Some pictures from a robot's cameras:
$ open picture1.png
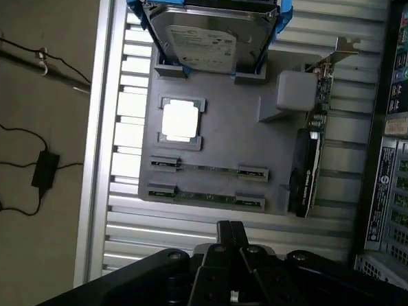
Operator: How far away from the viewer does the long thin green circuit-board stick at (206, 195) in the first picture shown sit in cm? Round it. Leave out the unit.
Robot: 34
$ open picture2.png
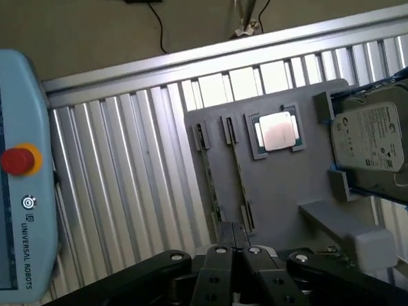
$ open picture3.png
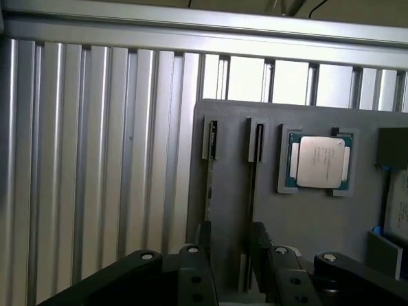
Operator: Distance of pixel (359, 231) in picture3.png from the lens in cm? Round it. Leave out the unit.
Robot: 24
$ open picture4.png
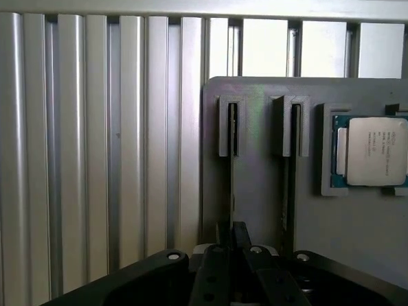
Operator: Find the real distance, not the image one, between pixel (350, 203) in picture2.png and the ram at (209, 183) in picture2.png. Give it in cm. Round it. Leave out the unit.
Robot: 18
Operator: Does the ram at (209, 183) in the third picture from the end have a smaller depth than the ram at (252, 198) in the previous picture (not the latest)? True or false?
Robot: False
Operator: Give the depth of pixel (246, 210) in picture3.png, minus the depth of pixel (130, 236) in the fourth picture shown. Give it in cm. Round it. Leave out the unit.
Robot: 5
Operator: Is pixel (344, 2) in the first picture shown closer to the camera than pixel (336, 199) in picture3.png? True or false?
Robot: False
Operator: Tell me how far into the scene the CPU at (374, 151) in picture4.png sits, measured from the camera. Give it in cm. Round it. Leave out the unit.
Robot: 16
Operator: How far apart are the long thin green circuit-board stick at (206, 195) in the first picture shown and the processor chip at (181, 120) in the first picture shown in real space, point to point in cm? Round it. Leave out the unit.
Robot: 10
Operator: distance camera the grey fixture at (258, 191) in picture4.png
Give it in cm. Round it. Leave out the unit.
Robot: 18
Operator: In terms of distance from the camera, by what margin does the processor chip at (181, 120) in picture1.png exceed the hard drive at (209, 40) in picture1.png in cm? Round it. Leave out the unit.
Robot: 9
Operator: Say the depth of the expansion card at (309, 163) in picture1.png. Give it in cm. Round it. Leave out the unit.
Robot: 27
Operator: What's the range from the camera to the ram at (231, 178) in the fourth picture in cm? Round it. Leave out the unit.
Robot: 16
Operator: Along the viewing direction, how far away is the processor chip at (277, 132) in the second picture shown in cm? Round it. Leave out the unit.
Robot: 32
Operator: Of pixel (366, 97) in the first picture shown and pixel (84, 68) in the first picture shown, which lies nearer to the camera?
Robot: pixel (366, 97) in the first picture shown
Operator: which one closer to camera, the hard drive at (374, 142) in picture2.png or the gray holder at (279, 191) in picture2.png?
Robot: hard drive
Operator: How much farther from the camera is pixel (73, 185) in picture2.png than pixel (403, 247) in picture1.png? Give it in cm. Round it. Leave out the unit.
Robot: 6
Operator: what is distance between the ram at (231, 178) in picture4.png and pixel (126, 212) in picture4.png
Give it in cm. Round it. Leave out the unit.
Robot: 8
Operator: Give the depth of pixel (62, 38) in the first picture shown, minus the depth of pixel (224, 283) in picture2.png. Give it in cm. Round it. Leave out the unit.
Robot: 113
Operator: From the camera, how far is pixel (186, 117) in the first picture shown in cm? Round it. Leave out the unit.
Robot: 33
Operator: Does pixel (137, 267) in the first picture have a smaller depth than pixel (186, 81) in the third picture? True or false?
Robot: True
